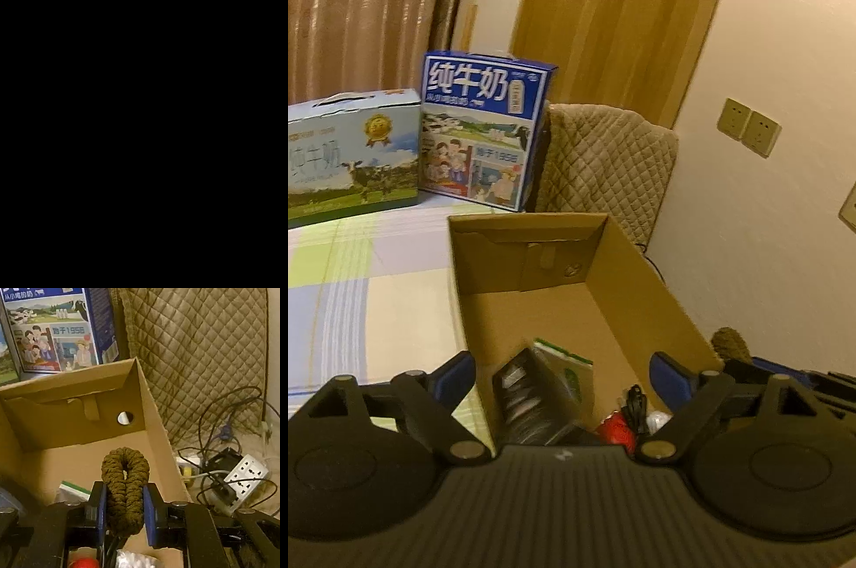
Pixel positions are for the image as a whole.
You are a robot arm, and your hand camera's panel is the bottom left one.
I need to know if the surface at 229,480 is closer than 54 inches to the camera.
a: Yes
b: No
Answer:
a
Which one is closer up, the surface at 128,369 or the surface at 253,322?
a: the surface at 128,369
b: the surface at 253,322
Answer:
a
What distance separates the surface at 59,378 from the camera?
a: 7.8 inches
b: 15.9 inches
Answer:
b
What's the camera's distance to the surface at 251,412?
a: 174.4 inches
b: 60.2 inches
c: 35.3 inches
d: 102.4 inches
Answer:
c
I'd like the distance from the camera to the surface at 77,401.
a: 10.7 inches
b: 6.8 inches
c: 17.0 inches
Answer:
c
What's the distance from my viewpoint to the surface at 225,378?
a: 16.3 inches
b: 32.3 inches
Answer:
b
